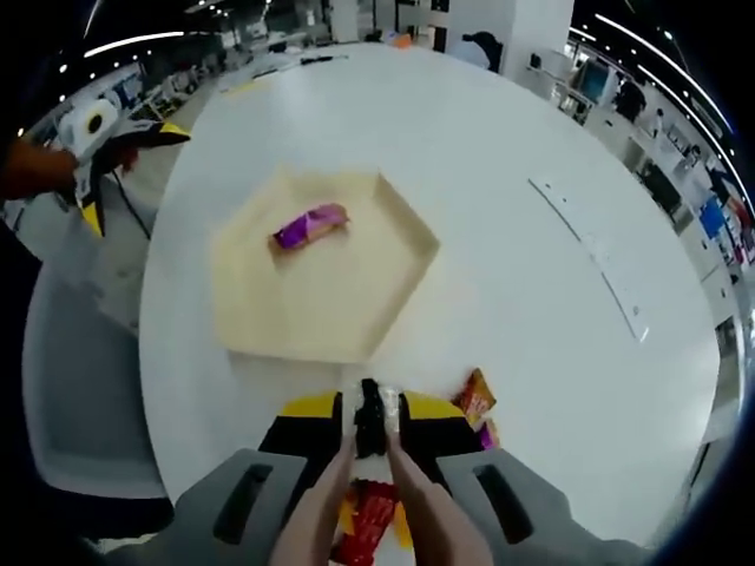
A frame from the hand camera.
**Question:** When handing tools across in bottom-to-top image order, which of the orange packet located at (476, 397) or the purple snack packet located at (312, 225) passes over first?
**Answer:** the orange packet

**Question:** Would pushing the purple snack packet located at (312, 225) to the right, as seen from the camera, move it toward the orange packet located at (476, 397)?
**Answer:** yes

**Question:** If the orange packet located at (476, 397) is going to bump into the purple snack packet located at (312, 225) by moving sideways, it has to move which way in the picture, right or left?
**Answer:** left

